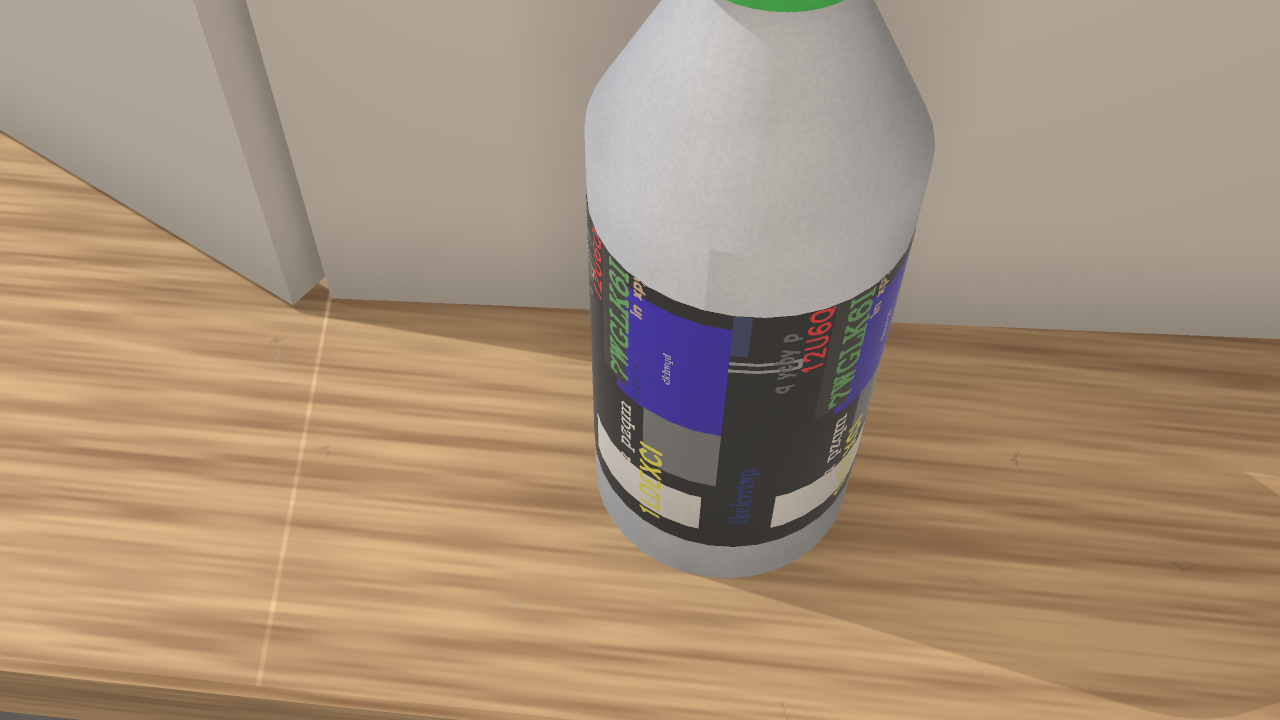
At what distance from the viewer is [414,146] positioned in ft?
0.96

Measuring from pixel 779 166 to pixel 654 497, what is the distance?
98mm

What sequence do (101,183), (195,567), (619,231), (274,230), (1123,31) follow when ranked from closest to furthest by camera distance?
(619,231) < (1123,31) < (195,567) < (274,230) < (101,183)

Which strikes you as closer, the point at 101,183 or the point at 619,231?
the point at 619,231

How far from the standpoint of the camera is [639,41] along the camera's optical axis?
0.683 feet

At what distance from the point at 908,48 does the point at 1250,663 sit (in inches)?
6.12

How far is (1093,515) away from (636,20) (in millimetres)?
159

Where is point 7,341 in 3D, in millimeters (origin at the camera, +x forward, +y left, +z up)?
(330, 167, 5)

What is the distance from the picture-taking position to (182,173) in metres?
0.32

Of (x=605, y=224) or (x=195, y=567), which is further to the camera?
(x=195, y=567)

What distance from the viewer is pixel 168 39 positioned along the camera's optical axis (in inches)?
10.83

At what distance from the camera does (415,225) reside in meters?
0.32

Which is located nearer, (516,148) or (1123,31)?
(1123,31)

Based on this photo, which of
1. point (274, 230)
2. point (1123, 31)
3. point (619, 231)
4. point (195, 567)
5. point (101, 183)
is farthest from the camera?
point (101, 183)

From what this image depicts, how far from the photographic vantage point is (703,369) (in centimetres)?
22.8

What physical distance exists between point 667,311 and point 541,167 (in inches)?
3.56

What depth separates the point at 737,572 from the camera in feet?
0.94

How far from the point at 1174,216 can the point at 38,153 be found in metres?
0.32

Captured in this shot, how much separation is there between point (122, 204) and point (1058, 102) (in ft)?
0.84

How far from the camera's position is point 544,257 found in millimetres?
323

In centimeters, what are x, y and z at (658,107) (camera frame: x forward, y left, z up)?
(20.1, -0.3, 4.0)

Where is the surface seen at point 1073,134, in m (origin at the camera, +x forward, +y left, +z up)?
(0.282, -0.097, 0.051)

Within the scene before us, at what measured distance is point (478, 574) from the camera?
29.0 centimetres
